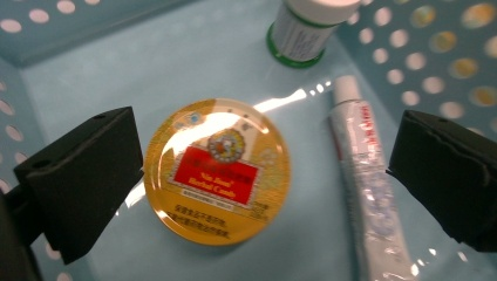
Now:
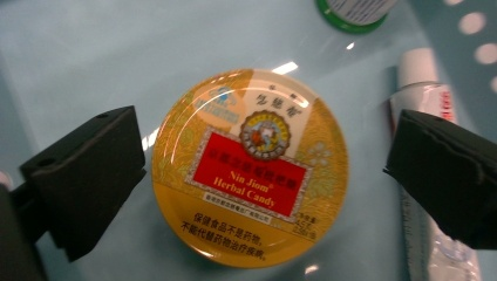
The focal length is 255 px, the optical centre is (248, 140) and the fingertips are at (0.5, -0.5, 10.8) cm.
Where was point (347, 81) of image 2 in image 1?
[296, 104]
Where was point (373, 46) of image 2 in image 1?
[315, 76]
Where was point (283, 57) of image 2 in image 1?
[245, 89]
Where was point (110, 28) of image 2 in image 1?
[113, 75]
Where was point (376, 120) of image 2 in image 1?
[321, 131]
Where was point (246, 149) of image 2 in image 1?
[213, 156]
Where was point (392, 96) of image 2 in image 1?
[330, 112]
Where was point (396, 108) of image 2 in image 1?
[333, 121]
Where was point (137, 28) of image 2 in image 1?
[133, 74]
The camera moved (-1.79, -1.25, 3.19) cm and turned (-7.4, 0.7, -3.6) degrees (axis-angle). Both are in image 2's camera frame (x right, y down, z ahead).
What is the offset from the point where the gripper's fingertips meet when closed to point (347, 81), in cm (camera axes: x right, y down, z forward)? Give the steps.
Same point in image 1: (296, 104)
Lens distortion: small
With the camera's turn undone = (296, 104) rotated by (7.4, -0.7, 3.6) degrees = (297, 73)
Shift in x = 297 - 347 = -50 px
Pixels from centre = 297 - 248 = 49 px
Depth = (focal length * move right - pixels from centre * move ahead) / shift = (255 * (-1.79) - 49 * 3.19) / (-50) = (-456.45 - 156.31) / (-50) = -612.76 / (-50) = 12.3 cm
Right of the camera = (x - centre x) * depth / focal length = (347 - 248) * 12.3 / 255 = 4.8 cm
Down from the camera = (y - centre y) * depth / focal length = (81 - 140) * 12.3 / 255 = -2.8 cm
From the fingertips = (right, down, depth) - fingertips = (4.8, -2.8, 12.3) - (0.5, -0.5, 10.8) = (4.3, -2.3, 1.5) cm
Would closing now pinch that exact spot? no
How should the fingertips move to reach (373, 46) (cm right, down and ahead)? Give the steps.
Same point in image 1: (315, 76)
Lens distortion: small
With the camera's turn undone = (315, 76) rotated by (7.4, -0.7, 3.6) degrees = (319, 44)
Shift in x = 319 - 373 = -54 px
Pixels from centre = 319 - 248 = 71 px
Depth = (focal length * move right - pixels from centre * move ahead) / shift = (255 * (-1.79) - 71 * 3.19) / (-54) = (-456.45 - 226.49) / (-54) = -682.94 / (-54) = 12.6 cm
Right of the camera = (x - centre x) * depth / focal length = (373 - 248) * 12.6 / 255 = 6.2 cm
Down from the camera = (y - centre y) * depth / focal length = (46 - 140) * 12.6 / 255 = -4.6 cm
From the fingertips = (right, down, depth) - fingertips = (6.2, -4.6, 12.6) - (0.5, -0.5, 10.8) = (5.7, -4.1, 1.8) cm
Would closing now pinch that exact spot? no
